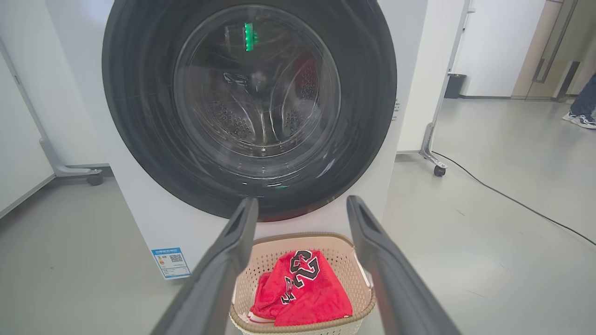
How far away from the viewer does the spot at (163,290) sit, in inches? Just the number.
20.3
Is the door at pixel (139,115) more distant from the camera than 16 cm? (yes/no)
Yes.
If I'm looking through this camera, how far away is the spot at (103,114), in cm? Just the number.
37.5
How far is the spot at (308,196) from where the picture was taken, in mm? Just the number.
473
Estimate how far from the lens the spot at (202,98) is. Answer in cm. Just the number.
41.4
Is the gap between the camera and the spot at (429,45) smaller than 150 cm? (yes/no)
Yes.
